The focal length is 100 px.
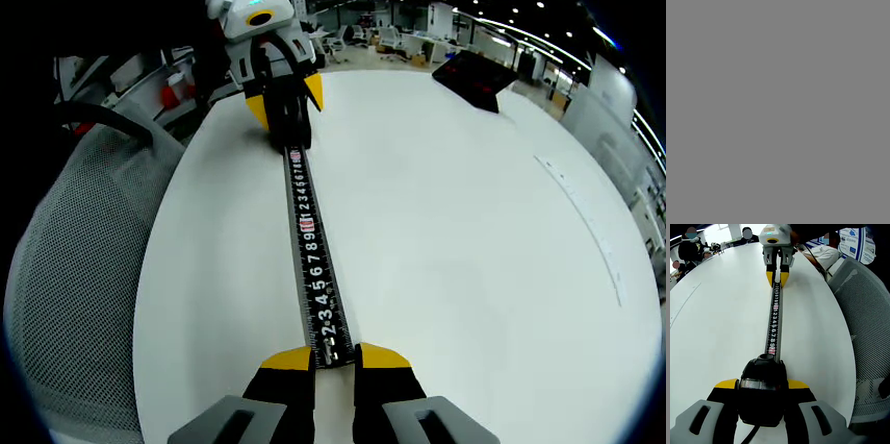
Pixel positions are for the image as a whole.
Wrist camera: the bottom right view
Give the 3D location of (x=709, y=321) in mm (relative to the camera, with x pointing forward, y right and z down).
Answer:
(202, -180, -33)

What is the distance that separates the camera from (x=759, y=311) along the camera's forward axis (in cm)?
22.0

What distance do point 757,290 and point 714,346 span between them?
0.20 meters

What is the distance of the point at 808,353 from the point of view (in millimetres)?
175

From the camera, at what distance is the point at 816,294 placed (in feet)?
0.86

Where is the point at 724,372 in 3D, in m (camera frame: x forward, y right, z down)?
(0.147, -0.100, 0.071)

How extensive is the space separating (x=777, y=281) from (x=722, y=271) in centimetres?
33.8

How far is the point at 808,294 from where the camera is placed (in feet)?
0.85

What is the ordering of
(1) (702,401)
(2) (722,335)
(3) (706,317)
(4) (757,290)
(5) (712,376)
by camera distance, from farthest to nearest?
1. (4) (757,290)
2. (3) (706,317)
3. (2) (722,335)
4. (5) (712,376)
5. (1) (702,401)

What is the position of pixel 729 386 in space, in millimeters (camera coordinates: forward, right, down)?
(77, -48, 53)

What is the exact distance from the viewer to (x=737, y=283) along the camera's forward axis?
0.29 meters

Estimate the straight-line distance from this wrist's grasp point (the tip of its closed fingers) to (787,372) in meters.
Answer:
0.05

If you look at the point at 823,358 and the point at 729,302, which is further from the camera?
the point at 729,302

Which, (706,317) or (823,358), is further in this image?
(706,317)

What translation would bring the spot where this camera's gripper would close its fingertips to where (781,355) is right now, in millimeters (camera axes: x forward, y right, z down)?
(58, 19, -22)

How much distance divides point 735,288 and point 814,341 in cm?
28.4

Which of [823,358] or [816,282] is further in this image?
[816,282]

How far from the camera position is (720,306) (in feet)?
0.76

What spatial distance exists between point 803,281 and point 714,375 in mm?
369

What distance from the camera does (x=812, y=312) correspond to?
22.6 cm

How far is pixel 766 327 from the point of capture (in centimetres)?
19.8

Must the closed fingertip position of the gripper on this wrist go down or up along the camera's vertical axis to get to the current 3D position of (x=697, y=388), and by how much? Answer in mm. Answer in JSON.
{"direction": "down", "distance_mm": 53}

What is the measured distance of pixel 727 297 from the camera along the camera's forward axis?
0.813 ft

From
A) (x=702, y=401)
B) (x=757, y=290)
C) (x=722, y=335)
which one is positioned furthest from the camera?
(x=757, y=290)

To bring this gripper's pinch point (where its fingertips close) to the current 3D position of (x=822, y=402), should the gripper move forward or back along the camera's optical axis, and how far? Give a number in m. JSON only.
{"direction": "back", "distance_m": 0.056}

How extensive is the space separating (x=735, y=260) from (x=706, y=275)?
0.719 feet

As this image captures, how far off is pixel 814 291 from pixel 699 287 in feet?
1.62
